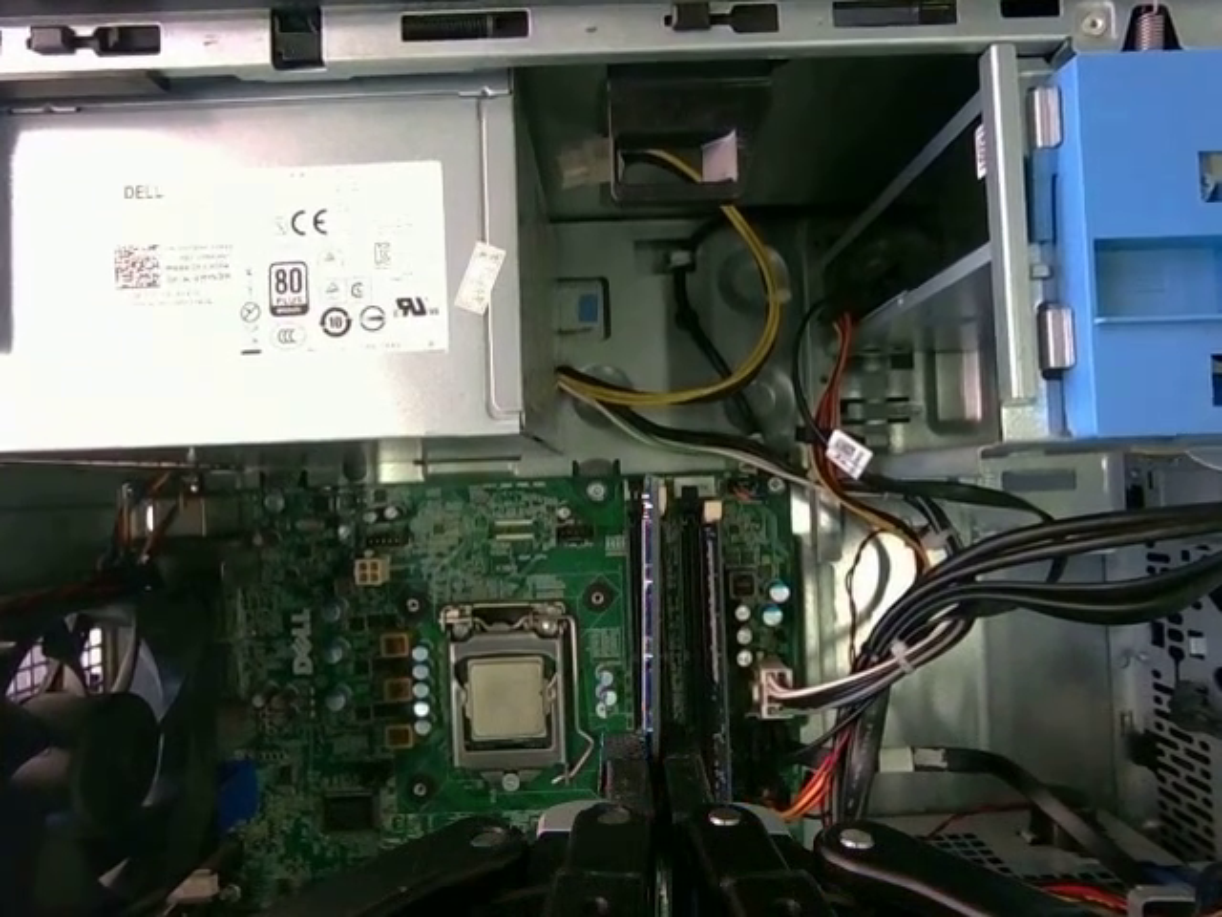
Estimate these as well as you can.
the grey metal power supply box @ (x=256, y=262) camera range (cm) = 16.8
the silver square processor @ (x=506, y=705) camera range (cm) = 30.0
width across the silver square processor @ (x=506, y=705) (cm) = 3.0
